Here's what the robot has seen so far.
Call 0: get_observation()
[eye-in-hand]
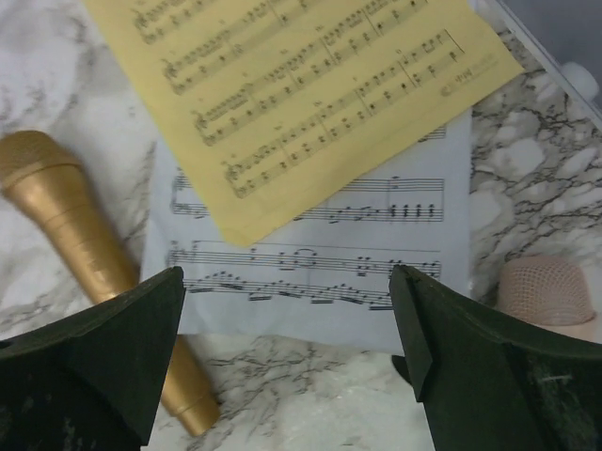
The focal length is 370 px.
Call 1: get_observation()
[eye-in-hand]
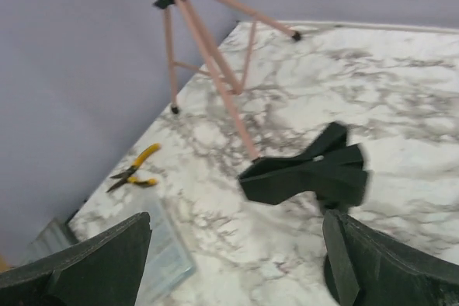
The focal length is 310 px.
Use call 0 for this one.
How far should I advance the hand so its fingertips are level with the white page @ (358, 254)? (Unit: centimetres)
6.0
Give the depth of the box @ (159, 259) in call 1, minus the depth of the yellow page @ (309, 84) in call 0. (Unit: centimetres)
25.6
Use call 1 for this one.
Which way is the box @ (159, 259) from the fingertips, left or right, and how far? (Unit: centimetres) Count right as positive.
-14.3
